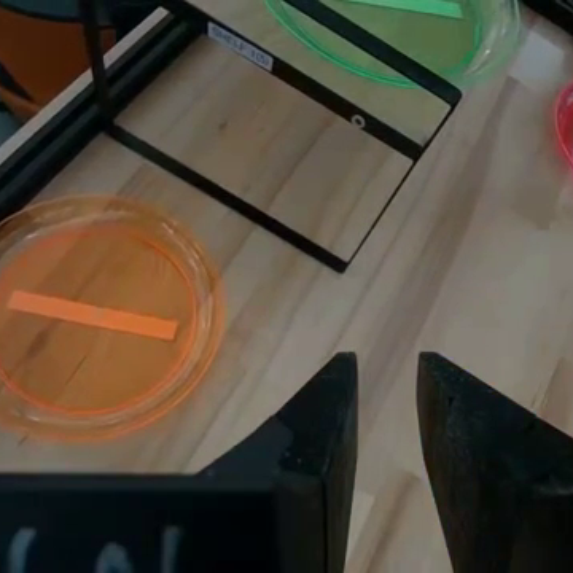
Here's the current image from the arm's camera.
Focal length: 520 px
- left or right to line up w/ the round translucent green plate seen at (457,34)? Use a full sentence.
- Measured against the claw, the round translucent green plate seen at (457,34) lies right.
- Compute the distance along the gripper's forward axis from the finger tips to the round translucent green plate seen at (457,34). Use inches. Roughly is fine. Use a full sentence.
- Moving straight along its axis, the tool tip reaches the level of the round translucent green plate seen at (457,34) after 9 inches.
